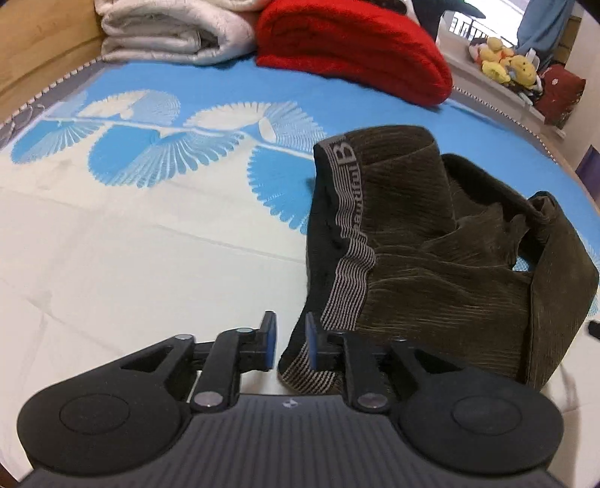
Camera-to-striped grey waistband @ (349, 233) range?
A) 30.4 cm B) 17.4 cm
A) 30.4 cm

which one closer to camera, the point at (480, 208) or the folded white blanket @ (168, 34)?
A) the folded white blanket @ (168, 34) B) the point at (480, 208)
B) the point at (480, 208)

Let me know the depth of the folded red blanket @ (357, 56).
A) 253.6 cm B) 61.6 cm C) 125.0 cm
B) 61.6 cm

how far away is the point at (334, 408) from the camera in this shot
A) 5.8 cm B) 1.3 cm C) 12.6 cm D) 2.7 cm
A) 5.8 cm

